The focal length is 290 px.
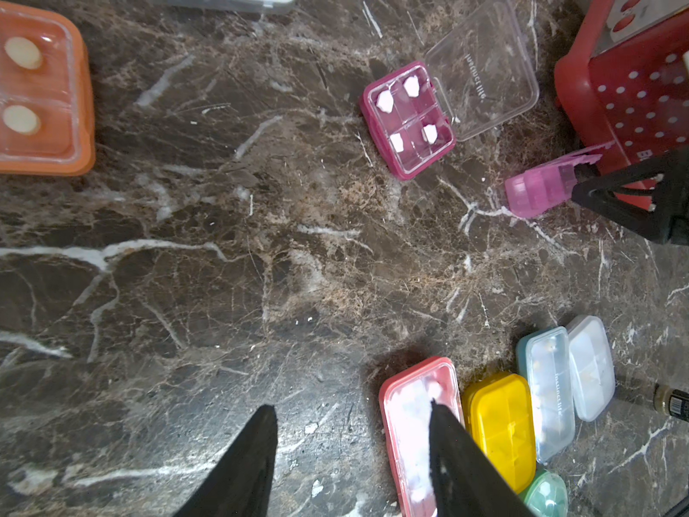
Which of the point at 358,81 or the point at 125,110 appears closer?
the point at 125,110

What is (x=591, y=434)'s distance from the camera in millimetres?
349

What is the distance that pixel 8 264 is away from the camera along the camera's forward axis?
0.139 m

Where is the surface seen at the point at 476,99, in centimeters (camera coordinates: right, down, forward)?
(9.9, -11.2, 21.5)

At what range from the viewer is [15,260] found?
0.458 feet

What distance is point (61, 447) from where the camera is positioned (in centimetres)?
14.5

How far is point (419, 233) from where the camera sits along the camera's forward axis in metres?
0.240

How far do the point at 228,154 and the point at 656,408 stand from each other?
0.643m

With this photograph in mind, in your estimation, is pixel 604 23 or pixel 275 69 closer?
pixel 275 69

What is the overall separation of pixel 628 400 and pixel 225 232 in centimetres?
54.5

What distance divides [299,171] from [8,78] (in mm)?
138

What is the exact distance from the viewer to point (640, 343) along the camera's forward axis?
40.3 centimetres

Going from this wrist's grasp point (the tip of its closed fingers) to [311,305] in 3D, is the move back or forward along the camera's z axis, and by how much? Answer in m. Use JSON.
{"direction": "forward", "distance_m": 0.105}

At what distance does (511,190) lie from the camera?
28.1 centimetres

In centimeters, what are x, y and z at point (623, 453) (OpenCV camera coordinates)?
(37.7, 24.7, 38.0)

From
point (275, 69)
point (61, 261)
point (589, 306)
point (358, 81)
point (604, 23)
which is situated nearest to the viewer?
point (61, 261)

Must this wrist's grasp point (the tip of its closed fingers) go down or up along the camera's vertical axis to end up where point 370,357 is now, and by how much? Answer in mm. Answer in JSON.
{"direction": "down", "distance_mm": 20}

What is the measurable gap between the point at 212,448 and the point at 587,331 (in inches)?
14.75

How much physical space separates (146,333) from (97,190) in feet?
0.245

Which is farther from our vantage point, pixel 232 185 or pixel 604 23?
pixel 604 23

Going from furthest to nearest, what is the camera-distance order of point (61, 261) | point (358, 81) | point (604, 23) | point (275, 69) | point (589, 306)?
point (589, 306), point (604, 23), point (358, 81), point (275, 69), point (61, 261)

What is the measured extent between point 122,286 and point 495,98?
0.261m

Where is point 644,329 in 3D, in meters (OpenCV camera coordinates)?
(0.435, 0.096, 0.408)

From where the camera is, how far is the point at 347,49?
0.702ft

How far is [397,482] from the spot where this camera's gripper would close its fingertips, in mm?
160

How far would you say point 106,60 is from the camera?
0.155 metres

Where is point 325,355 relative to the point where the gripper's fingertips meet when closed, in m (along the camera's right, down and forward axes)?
(-0.015, 0.013, 0.109)
